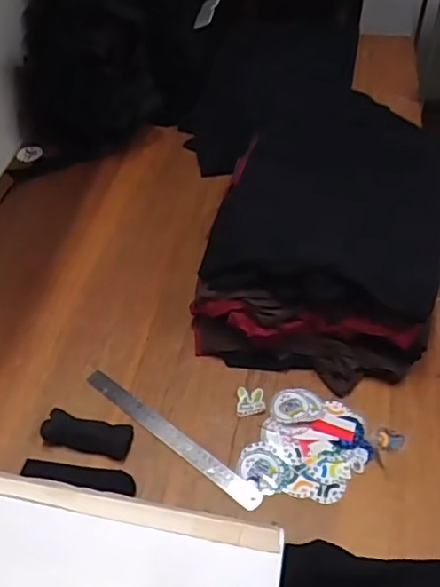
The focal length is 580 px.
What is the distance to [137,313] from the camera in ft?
3.250

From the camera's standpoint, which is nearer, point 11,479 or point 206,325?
point 11,479

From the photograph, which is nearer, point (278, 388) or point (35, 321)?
point (278, 388)

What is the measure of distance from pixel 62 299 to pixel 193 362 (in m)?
0.266

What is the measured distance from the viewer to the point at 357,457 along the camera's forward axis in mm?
797

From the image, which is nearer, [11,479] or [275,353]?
[11,479]

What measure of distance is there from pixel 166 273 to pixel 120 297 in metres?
0.091

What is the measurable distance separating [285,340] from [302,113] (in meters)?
0.481

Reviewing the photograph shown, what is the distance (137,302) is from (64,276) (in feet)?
0.482

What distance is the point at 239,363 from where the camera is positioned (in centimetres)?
90.9

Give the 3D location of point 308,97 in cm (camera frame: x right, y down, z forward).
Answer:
(15.9, -35.3, 109.4)

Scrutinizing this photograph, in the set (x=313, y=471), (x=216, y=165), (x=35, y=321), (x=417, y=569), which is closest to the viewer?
(x=417, y=569)

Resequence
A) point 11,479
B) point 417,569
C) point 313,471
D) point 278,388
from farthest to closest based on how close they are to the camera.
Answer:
point 278,388, point 313,471, point 417,569, point 11,479

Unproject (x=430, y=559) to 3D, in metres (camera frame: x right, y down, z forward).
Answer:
(0.260, 0.329, 0.711)

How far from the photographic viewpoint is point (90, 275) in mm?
1040

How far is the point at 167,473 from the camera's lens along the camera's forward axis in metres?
0.790

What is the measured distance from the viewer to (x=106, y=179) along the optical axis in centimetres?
120.2

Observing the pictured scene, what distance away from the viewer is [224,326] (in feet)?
2.887

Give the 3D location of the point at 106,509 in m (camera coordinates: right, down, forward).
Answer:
(-0.117, 0.220, 0.581)

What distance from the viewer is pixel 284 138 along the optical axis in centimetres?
119.6

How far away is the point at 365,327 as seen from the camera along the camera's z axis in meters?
0.847

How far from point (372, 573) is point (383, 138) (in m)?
0.856

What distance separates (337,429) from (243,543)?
0.305 meters
